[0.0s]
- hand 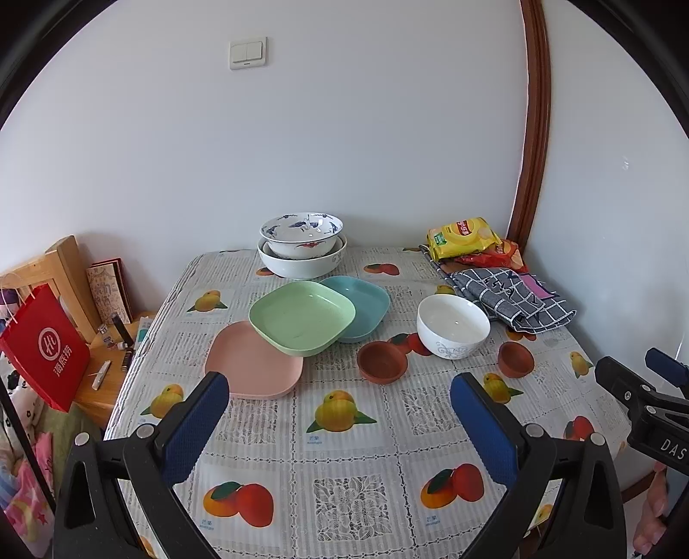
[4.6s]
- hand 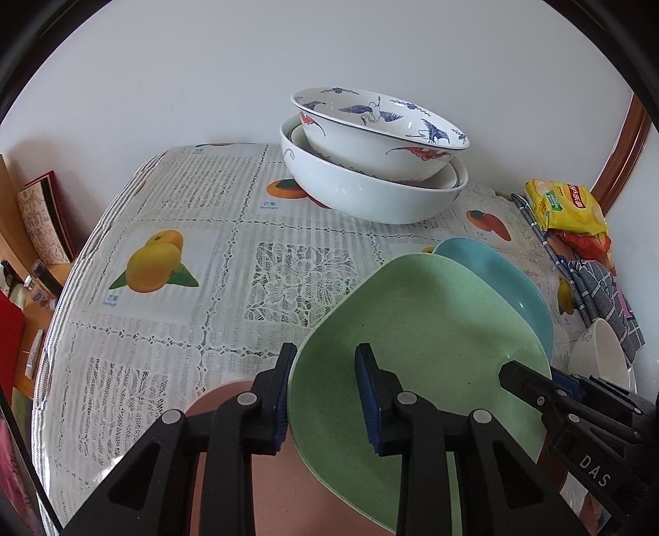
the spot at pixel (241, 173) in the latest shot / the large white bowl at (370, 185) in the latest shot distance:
17 centimeters.
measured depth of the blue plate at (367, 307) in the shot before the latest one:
48 centimeters.
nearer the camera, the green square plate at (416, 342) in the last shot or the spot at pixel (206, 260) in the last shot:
The green square plate at (416, 342) in the last shot.
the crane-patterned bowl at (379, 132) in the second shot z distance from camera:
15 centimeters.
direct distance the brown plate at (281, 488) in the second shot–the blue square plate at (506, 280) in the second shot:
25 centimeters.
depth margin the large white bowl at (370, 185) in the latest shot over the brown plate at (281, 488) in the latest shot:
6 centimeters.
